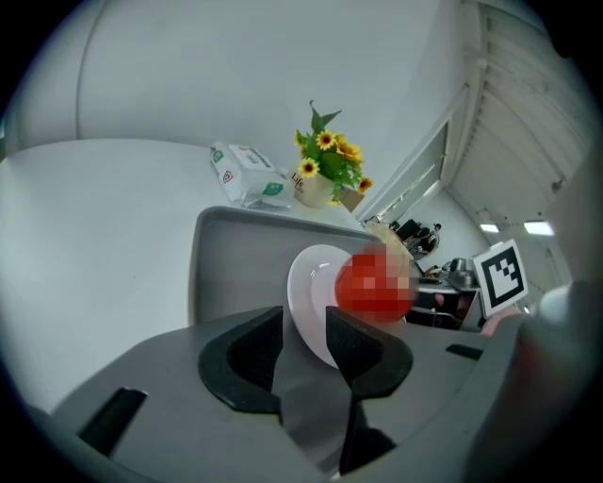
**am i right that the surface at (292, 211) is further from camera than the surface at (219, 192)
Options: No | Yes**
Yes

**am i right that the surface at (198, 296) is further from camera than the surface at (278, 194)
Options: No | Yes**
No

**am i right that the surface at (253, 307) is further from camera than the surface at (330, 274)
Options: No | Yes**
No

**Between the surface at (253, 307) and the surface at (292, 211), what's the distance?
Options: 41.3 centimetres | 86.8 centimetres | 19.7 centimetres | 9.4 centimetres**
19.7 centimetres

